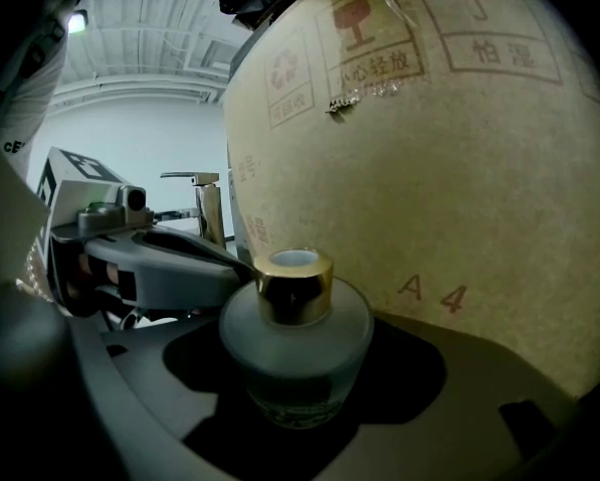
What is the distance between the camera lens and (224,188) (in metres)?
2.151

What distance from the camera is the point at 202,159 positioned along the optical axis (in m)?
1.833

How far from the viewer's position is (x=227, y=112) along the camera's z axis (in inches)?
6.50

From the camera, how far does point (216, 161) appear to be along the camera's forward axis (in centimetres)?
197.5

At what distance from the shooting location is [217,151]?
1945 mm

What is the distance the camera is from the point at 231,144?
180 mm

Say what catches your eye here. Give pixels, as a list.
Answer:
- large brown cardboard box (450, 164)
- small round frosted-glass bottle (293, 335)
